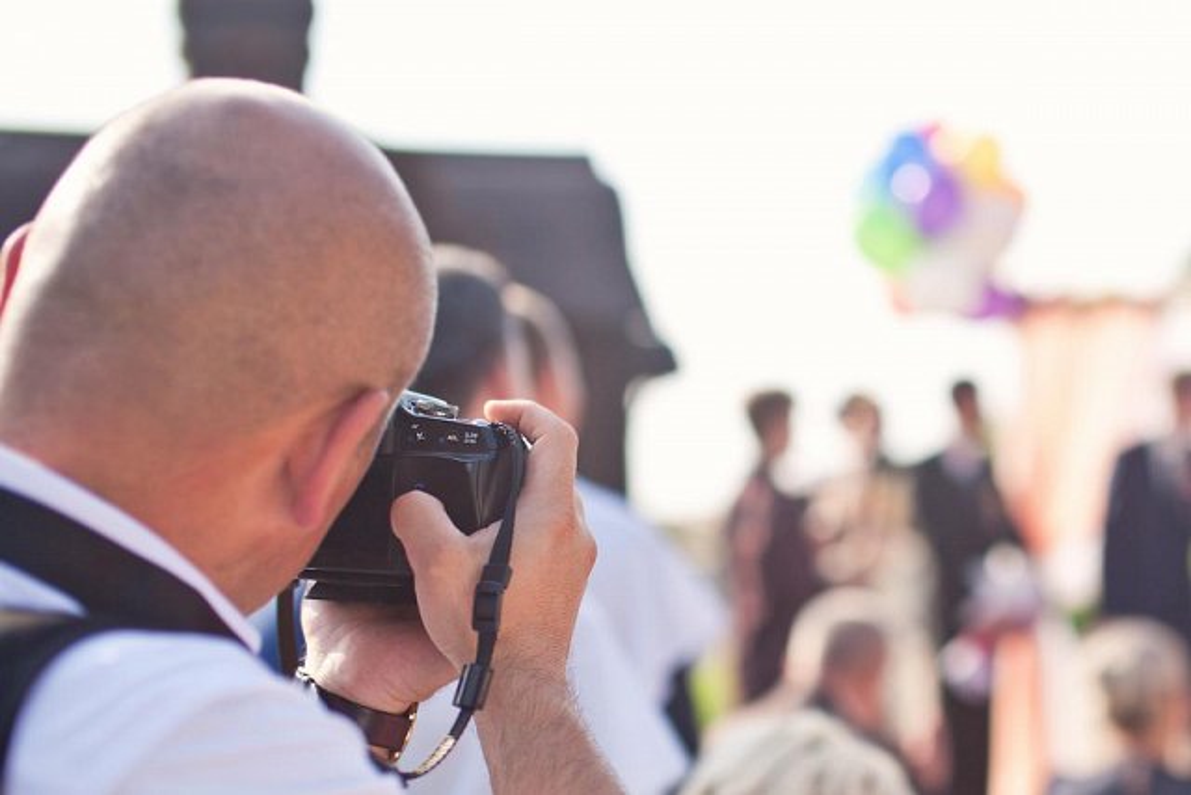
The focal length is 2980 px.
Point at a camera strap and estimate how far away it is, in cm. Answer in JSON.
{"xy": [482, 619], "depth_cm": 140.0}
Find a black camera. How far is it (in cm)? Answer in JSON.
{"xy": [410, 468], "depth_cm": 143.7}
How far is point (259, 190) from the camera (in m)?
1.269
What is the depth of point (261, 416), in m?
1.279
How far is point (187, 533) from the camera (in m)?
1.285
